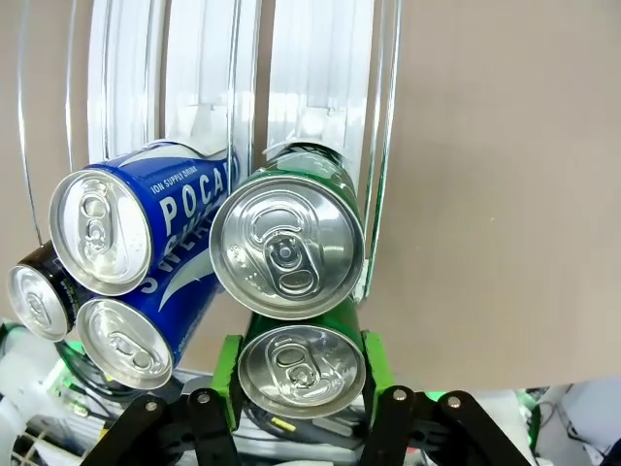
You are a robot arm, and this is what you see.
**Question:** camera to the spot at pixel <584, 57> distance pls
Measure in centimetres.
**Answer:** About 19 centimetres.

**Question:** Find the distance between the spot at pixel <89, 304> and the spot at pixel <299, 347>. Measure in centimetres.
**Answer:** Close to 9 centimetres.

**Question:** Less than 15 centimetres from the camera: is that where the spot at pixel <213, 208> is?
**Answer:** no

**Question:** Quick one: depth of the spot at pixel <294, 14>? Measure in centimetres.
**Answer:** Around 20 centimetres.

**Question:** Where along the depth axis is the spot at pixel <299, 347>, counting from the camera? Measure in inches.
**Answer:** 5 inches, roughly.

